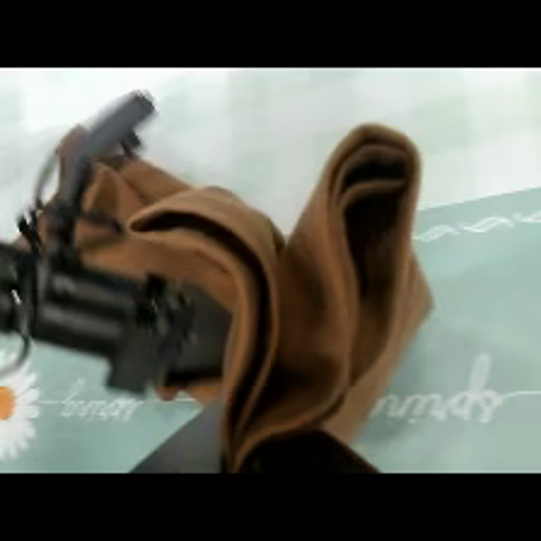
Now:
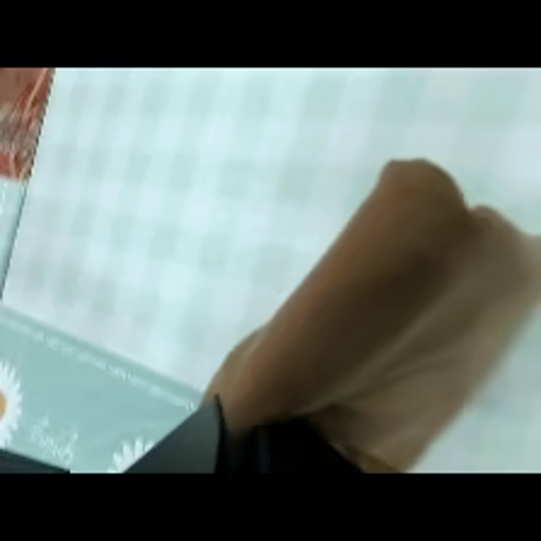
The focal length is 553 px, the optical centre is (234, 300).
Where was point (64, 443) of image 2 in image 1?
out of view
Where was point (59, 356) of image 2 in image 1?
out of view
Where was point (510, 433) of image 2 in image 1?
[265, 168]
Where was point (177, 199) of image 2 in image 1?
out of view
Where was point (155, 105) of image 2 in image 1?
out of view
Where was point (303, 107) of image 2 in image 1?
out of view
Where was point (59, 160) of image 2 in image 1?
out of view
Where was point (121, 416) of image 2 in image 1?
out of view
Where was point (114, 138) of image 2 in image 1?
out of view
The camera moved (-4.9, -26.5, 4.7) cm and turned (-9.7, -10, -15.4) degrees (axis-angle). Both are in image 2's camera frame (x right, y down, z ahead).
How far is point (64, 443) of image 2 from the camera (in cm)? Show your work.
Same point in image 1: out of view, so can't triangulate
Depth ≈ 69.5 cm
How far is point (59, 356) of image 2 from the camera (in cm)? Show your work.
Same point in image 1: out of view, so can't triangulate
Depth ≈ 71.9 cm
